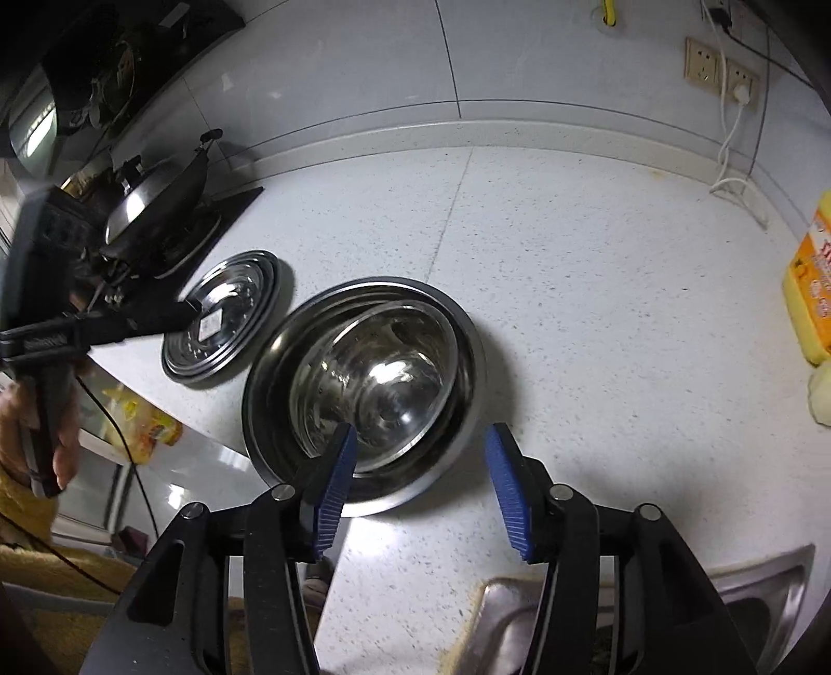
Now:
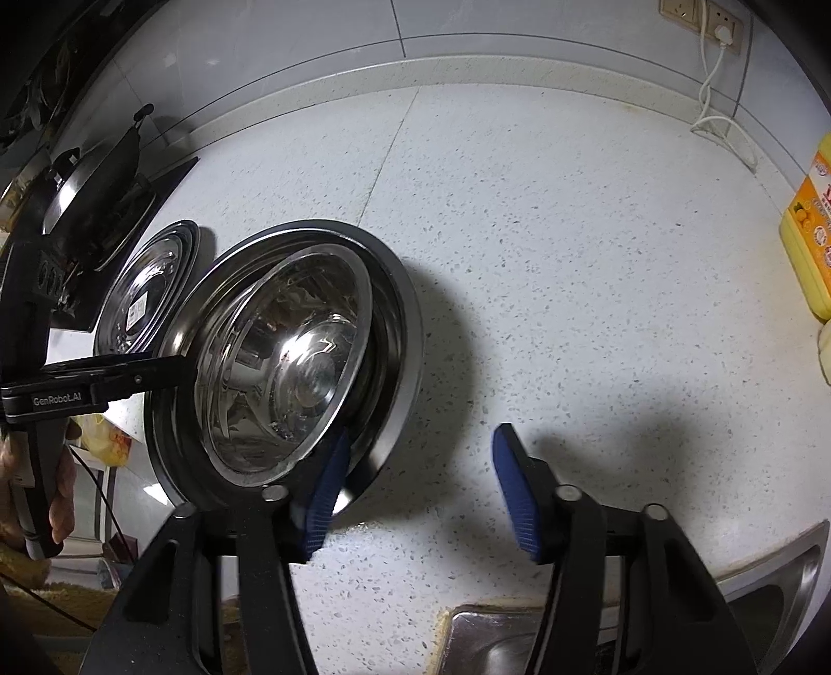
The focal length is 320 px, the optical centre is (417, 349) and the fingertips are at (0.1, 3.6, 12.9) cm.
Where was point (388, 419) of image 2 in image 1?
[457, 437]
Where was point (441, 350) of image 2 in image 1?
[493, 387]
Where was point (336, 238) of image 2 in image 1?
[420, 295]
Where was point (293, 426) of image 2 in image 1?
[377, 435]
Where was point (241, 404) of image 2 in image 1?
[332, 414]
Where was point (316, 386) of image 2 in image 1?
[396, 407]
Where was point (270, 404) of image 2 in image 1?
[356, 416]
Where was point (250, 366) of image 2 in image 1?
[342, 385]
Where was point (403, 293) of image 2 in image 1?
[473, 344]
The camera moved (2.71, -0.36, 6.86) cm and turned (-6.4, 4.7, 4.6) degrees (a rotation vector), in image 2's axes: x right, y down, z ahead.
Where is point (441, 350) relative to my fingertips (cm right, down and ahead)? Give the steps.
Match in image 1: (493, 387)
Lens distortion: too large to triangulate
Estimated depth: about 20.1 cm
Right of the camera = (x - centre x) * depth / focal length = (441 - 417) * 20.1 / 320 = 1.5 cm
Down from the camera = (y - centre y) * depth / focal length = (350 - 349) * 20.1 / 320 = 0.1 cm
From the fingertips = (right, down, depth) - fingertips = (1.5, 0.1, 20.1) - (0.1, 3.6, 12.9) = (1.4, -3.5, 7.2) cm
Is that point where the fingertips would close? no
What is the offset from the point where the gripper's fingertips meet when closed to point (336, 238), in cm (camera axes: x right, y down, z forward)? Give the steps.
Match in image 1: (420, 295)
Lens distortion: too large to triangulate
Estimated depth: about 18.1 cm
Right of the camera: about -4.9 cm
Down from the camera: about -6.7 cm
From the fingertips = (right, down, depth) - fingertips = (-4.9, -6.7, 18.1) - (0.1, 3.6, 12.9) = (-5.0, -10.3, 5.2) cm
Is that point where the fingertips would close? no
